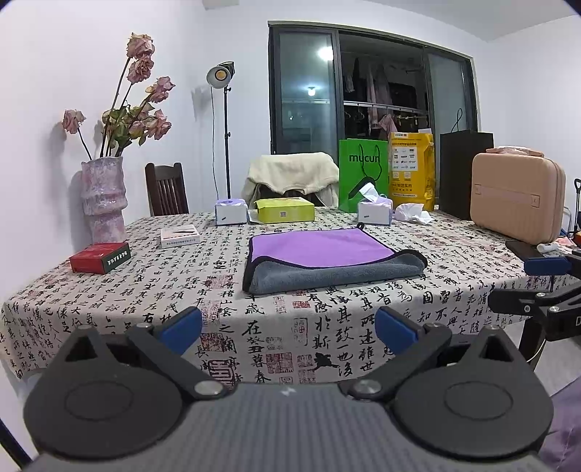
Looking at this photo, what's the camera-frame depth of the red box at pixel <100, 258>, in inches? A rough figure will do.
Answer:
approx. 17 inches
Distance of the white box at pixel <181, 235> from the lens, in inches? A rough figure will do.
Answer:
approx. 24 inches
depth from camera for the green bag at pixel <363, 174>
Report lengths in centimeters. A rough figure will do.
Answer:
approx. 93 centimeters
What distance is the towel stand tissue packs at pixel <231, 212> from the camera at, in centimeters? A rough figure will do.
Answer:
approx. 80 centimeters
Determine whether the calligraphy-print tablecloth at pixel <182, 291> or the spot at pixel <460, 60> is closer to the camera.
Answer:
the calligraphy-print tablecloth at pixel <182, 291>
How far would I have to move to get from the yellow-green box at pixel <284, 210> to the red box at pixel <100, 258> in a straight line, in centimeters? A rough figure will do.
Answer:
approx. 53 centimeters
